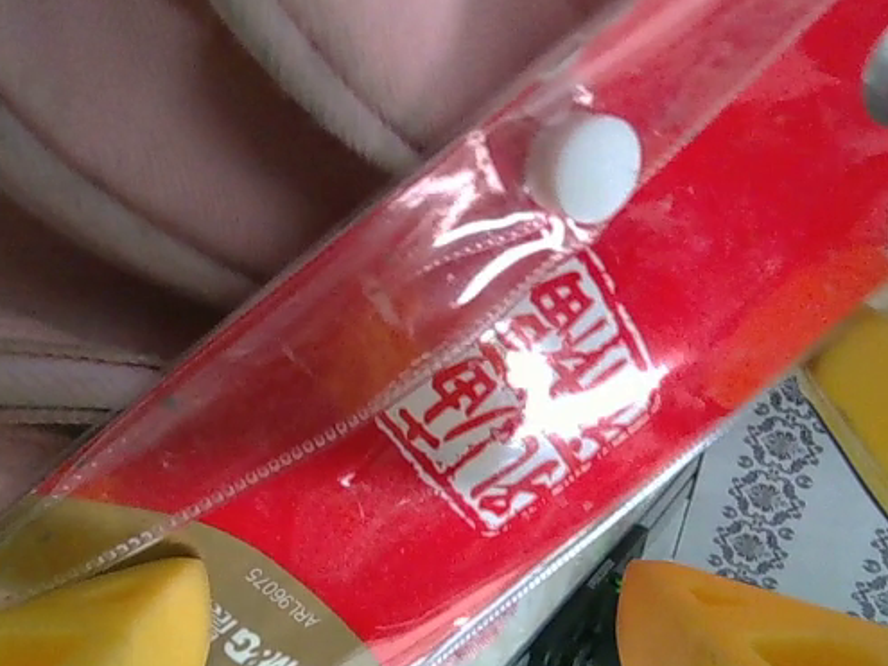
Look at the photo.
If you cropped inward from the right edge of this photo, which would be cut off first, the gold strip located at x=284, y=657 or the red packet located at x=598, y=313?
the red packet

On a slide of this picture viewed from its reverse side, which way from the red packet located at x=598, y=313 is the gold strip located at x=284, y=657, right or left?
right

